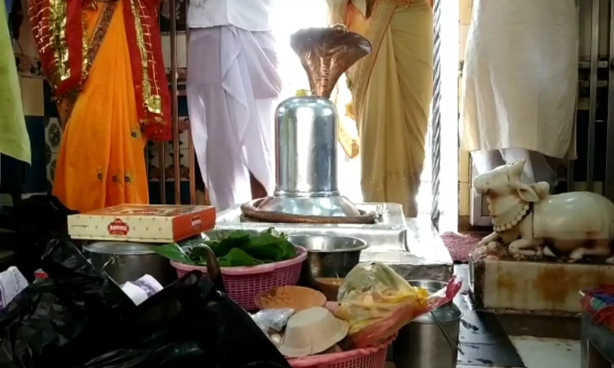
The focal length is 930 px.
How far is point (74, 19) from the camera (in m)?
3.113
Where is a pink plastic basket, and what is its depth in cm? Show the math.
Location: (254, 277)
Edges: (179, 276), (299, 273)
Size in the image = sqrt((299 - 179)^2 + (276 - 273)^2) = 120 px
Actual size: about 25.2 cm
Depth = focal length * actual size / size in the image = 930 * 25.2 / 120 = 195.3 cm
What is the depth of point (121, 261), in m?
2.062
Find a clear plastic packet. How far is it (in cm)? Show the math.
Location: (384, 303)
Edges: (335, 311), (460, 288)
Size in the image = sqrt((460 - 335)^2 + (311 - 288)^2) = 127 px
Actual size: about 23.4 cm
Depth = focal length * actual size / size in the image = 930 * 23.4 / 127 = 171.4 cm
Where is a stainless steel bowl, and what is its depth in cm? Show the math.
Location: (129, 261)
Edges: (83, 249), (176, 273)
Size in the image = sqrt((176 - 83)^2 + (273 - 249)^2) = 96 px
Actual size: about 21.5 cm
Depth = focal length * actual size / size in the image = 930 * 21.5 / 96 = 208.3 cm
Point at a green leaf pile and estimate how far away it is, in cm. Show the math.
Location: (233, 248)
Edges: (156, 252), (293, 246)
Size in the image = sqrt((293 - 156)^2 + (252 - 246)^2) = 137 px
Actual size: about 30.0 cm
Depth = focal length * actual size / size in the image = 930 * 30.0 / 137 = 203.6 cm
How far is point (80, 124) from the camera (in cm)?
313.5
